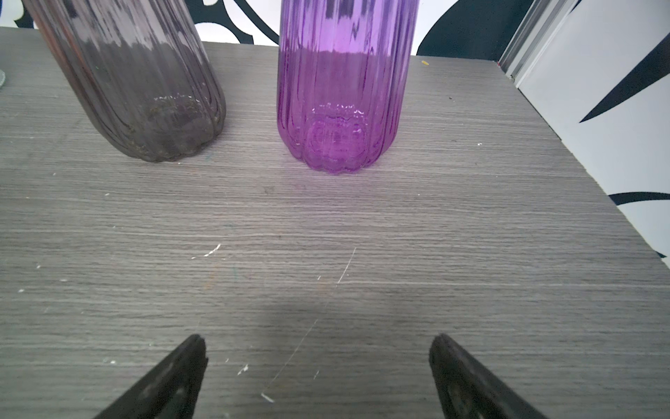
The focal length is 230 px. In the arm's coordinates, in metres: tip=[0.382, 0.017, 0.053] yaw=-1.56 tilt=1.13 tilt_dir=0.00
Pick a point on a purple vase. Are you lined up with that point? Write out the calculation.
Purple vase: pixel (345, 42)
Where the gripper would land if it went straight down: (317, 362)
Offset right in the picture ≈ 0.015 m
Offset up in the picture ≈ 0.137 m
Picture right, in the arm's axes = (cos(yaw), sin(yaw)) = (cos(-1.56), sin(-1.56)) = (0.011, -1.000)
Picture up, in the arm's axes = (-sin(yaw), cos(yaw)) = (1.000, 0.011)
Move = offset right × picture right + offset up × picture up = 0.015 × (0.011, -1.000) + 0.137 × (1.000, 0.011) = (0.137, -0.013) m
Goal = tip + move = (0.382, 0.017) + (0.137, -0.013) = (0.519, 0.004) m
Distance to move = √(0.137² + (-0.013)²) = 0.138 m
Lined up (within 0.02 m)? 0.138 ≥ 0.02, so no
